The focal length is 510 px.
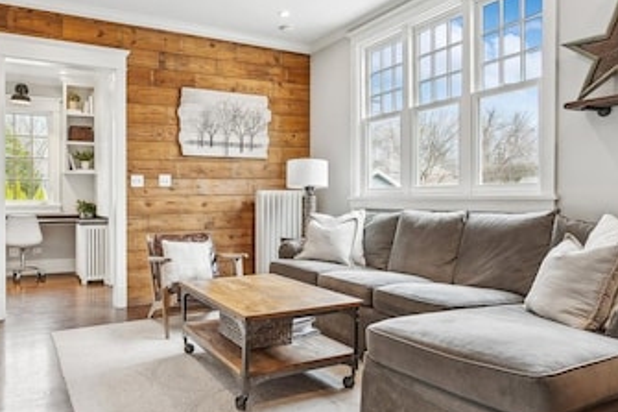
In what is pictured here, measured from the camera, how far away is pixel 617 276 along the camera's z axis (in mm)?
2329

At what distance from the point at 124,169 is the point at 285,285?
2.30 metres

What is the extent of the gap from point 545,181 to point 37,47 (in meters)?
4.17

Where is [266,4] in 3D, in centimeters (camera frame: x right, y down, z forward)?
(-40, -180, 457)

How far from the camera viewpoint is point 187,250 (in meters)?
4.01

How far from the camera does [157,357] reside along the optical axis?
10.6ft

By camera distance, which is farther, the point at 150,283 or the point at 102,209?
the point at 102,209

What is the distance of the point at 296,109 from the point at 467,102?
2231 mm

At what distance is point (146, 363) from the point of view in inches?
123

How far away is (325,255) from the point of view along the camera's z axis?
4384mm

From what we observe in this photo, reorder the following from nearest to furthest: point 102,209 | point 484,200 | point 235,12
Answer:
point 484,200 < point 235,12 < point 102,209

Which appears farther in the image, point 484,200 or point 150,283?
point 150,283

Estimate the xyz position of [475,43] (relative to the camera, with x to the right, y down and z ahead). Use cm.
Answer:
(124, -124, 401)

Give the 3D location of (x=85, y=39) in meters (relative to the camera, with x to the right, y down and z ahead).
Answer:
(-2.05, -1.51, 4.52)

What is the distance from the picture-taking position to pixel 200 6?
4563 mm

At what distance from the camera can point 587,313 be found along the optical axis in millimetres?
2298

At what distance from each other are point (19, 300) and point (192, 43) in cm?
314

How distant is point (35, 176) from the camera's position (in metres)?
6.70

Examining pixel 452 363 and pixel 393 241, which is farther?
pixel 393 241

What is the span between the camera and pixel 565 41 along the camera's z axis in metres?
3.37

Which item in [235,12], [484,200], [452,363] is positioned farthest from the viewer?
[235,12]

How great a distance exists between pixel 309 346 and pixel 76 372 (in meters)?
1.39

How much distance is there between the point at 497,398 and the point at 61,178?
21.1 ft
